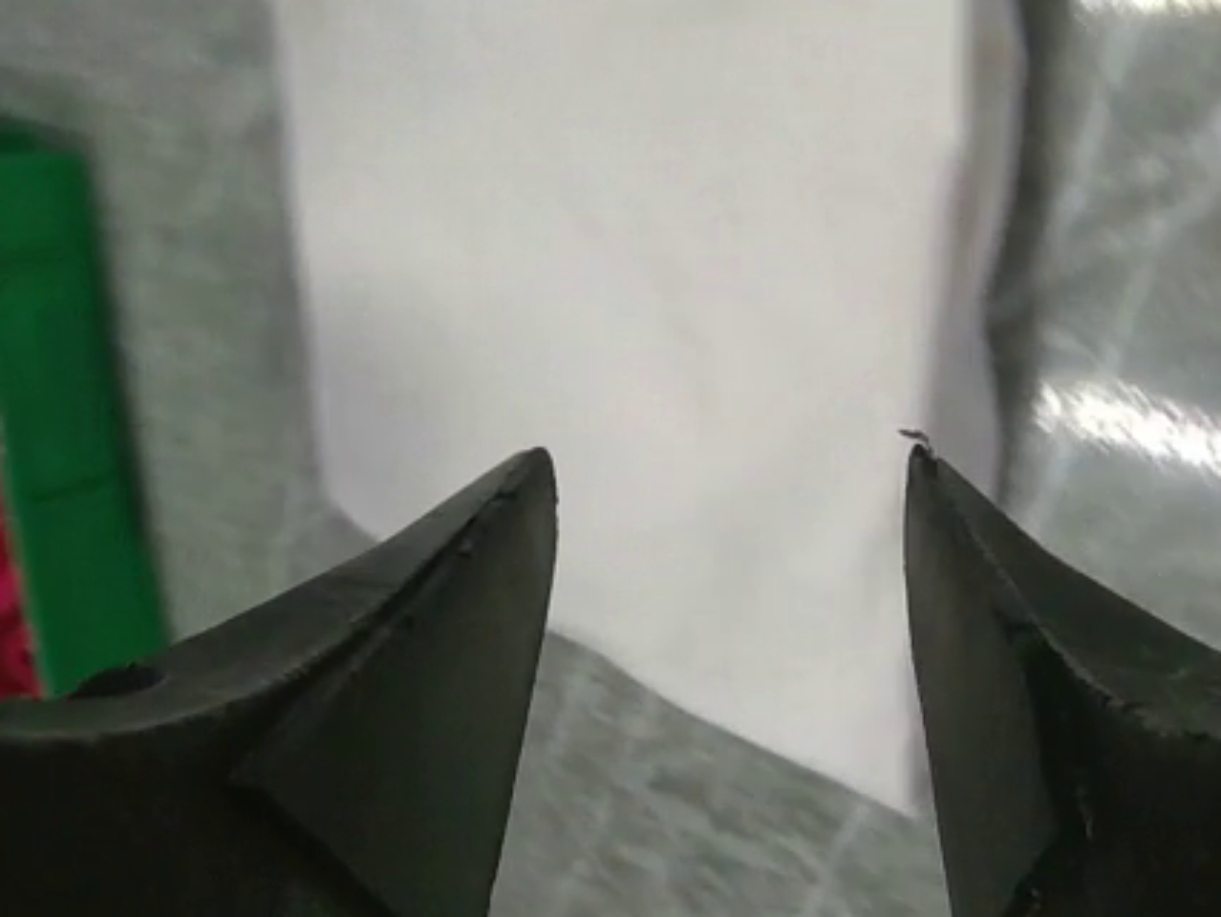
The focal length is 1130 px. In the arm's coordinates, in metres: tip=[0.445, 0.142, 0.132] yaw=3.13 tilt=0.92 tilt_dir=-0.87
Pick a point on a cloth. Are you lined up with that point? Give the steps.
Cloth: at (649, 58)
Spot straight below the gripper: (1102, 337)
Gap right in the image ≈ -0.110 m
Gap up in the image ≈ 0.057 m
Image right, in the arm's axes = (cos(yaw), sin(yaw)) = (cos(3.13), sin(3.13)) = (-1.000, 0.012)
Image up, in the arm's axes = (-sin(yaw), cos(yaw)) = (-0.012, -1.000)
Move = gap right · image right + gap up · image up = -0.110 · (-1.000, 0.012) + 0.057 · (-0.012, -1.000) = (0.109, -0.058) m
Goal = tip + move = (0.445, 0.142) + (0.109, -0.058) = (0.554, 0.084) m
Distance to move = √(0.109² + (-0.058)²) = 0.123 m
Lined up (within 0.02 m)? 0.123 ≥ 0.02, so no
